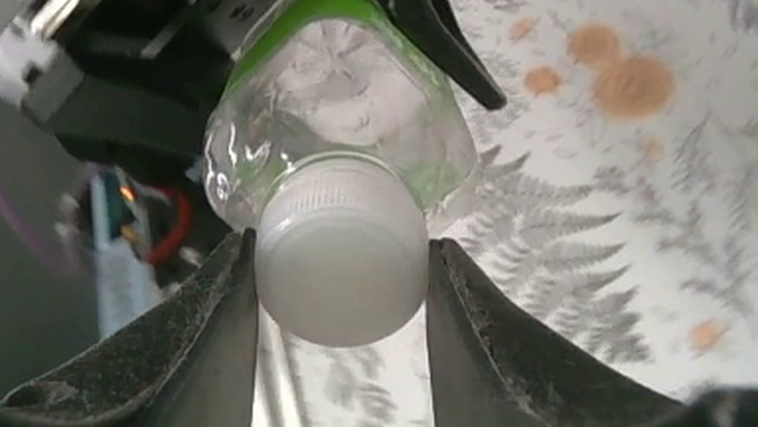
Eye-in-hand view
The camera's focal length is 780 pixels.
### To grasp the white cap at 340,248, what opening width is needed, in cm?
approx. 3.1 centimetres

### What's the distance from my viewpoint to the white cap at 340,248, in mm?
approx. 138 millimetres

